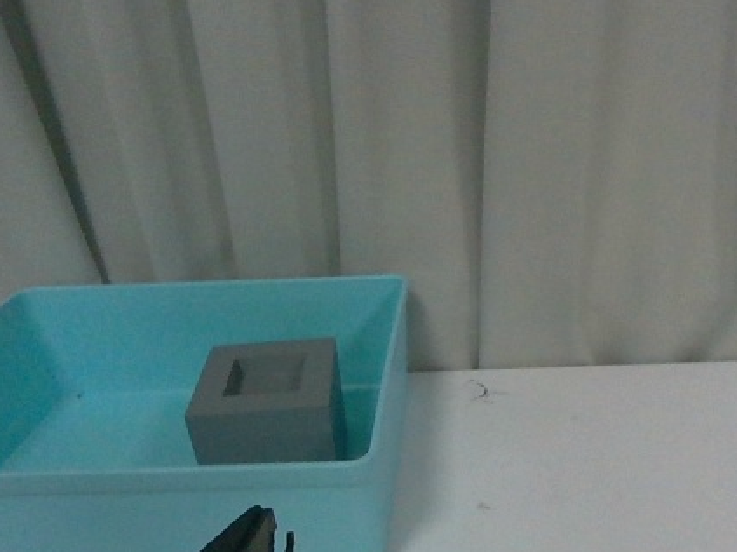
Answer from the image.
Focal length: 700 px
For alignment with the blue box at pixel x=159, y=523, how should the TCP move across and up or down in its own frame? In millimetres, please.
left by 180 mm / down by 198 mm
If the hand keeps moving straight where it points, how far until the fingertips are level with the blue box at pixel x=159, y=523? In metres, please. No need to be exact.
0.20 m
